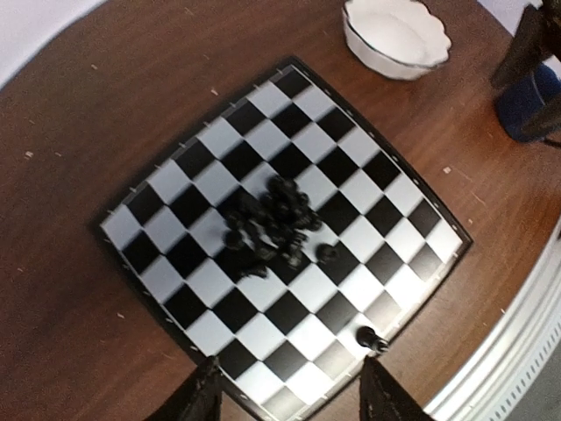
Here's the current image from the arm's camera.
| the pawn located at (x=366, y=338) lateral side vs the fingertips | right |
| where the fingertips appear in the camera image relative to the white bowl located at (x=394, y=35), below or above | below |
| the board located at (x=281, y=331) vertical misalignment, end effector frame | down: 0.103 m |
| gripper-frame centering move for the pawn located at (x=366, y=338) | right: 0.066 m, down: 0.106 m |
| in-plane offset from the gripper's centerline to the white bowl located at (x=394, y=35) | right: 0.134 m, up: 0.174 m |
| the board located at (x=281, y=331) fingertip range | 0.158 m |
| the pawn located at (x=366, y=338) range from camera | 0.238 m |
